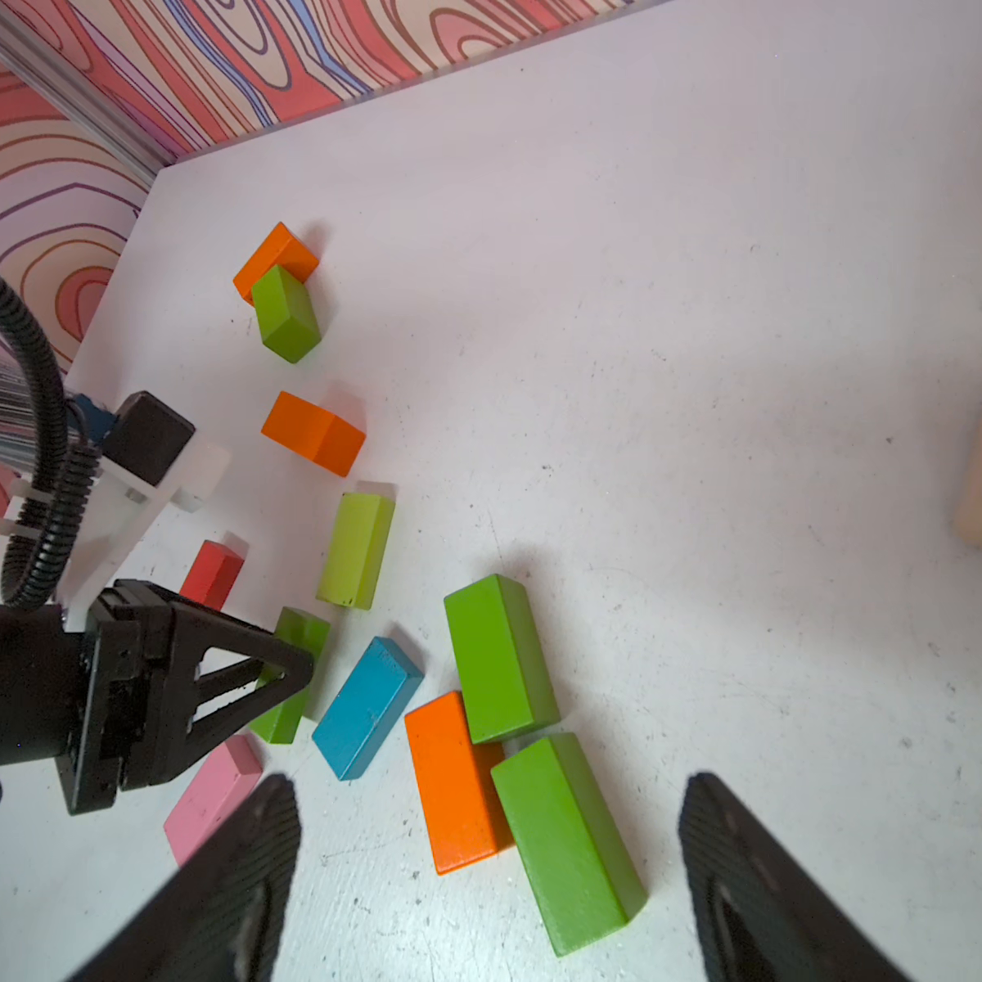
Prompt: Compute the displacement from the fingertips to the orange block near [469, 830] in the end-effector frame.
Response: left: 0.011 metres, down: 0.120 metres and forward: 0.075 metres

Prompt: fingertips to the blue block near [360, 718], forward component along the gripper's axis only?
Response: around 0.136 metres

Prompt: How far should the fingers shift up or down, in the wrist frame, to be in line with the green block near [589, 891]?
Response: down: 0.113 metres

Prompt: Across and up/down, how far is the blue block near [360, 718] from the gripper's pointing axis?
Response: left: 0.069 metres and down: 0.130 metres

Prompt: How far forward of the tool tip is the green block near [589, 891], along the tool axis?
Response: around 0.050 metres

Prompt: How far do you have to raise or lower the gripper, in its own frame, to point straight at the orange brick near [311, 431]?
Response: down: 0.032 metres

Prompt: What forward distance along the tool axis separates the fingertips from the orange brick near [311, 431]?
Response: around 0.251 metres

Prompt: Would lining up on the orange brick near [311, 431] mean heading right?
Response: no

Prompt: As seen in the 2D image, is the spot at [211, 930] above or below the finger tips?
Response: below

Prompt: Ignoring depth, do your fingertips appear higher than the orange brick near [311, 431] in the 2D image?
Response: no

